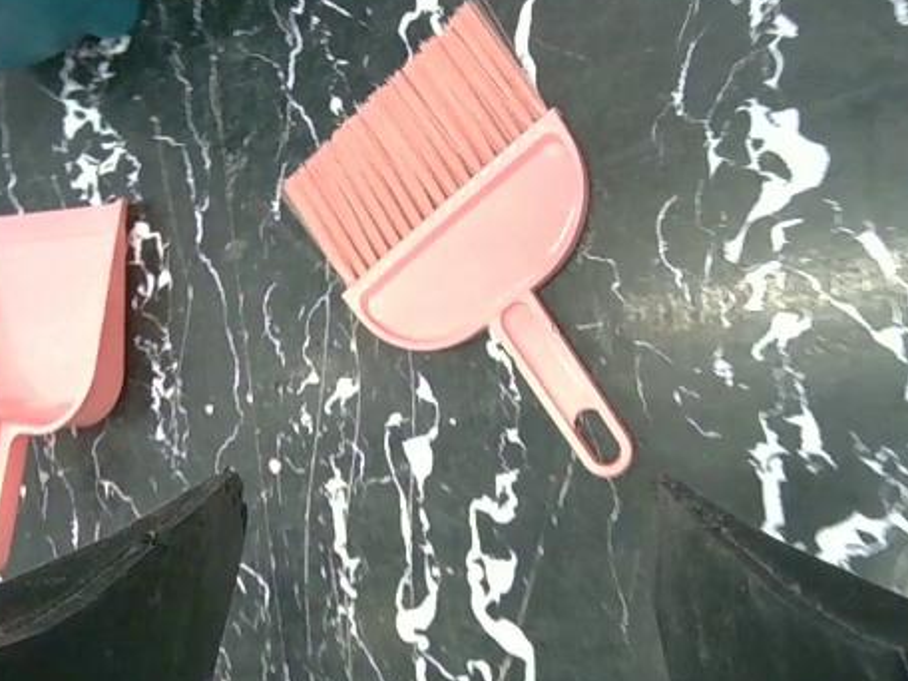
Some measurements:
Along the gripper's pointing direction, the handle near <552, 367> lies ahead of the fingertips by 132 mm.
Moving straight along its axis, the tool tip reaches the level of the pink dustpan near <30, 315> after 244 mm.
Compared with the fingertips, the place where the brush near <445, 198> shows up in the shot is higher.
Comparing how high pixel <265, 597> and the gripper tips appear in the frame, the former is lower.
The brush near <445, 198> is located 209 mm from the end effector's fingertips.
